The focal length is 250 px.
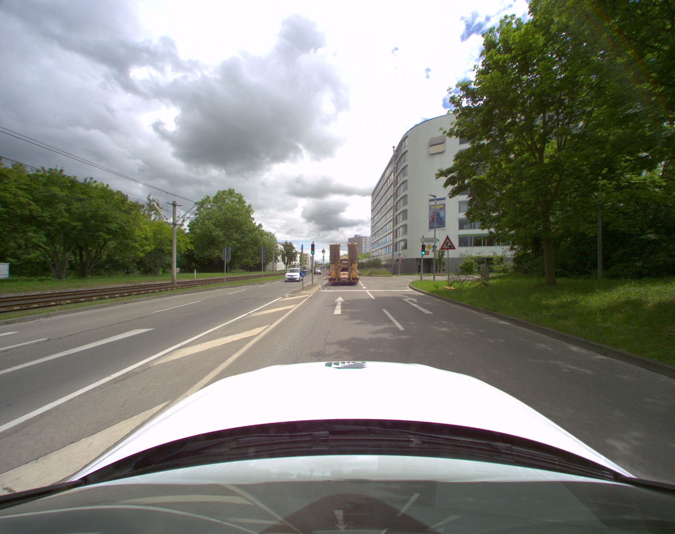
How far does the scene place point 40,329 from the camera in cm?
650

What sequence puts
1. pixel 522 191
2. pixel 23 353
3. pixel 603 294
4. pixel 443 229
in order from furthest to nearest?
1. pixel 443 229
2. pixel 522 191
3. pixel 603 294
4. pixel 23 353

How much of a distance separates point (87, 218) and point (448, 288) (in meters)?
25.2

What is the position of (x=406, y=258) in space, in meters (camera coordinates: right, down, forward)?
(14.30, -1.63, 55.88)

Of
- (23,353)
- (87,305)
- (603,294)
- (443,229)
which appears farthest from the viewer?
(443,229)

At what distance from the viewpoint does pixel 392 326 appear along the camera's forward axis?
21.4 feet

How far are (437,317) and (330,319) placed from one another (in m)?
3.18

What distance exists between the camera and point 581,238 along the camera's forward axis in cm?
1736

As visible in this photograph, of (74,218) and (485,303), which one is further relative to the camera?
(74,218)

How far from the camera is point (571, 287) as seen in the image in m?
8.56

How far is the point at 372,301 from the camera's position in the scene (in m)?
11.2

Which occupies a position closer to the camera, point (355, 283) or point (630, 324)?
point (630, 324)

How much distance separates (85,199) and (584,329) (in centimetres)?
2872

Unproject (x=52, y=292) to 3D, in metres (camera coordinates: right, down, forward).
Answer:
(-18.03, 1.67, 15.74)

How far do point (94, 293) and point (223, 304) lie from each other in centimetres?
1085

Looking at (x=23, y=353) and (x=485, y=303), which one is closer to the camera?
(x=23, y=353)

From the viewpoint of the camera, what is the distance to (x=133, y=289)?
19.3 meters

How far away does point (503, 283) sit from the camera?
12189mm

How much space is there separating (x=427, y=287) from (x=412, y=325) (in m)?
9.17

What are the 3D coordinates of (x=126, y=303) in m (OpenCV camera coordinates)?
(-9.48, 1.66, 11.11)

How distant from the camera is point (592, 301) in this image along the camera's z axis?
21.9 feet

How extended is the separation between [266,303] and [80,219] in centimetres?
1961

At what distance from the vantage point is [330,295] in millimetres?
13638
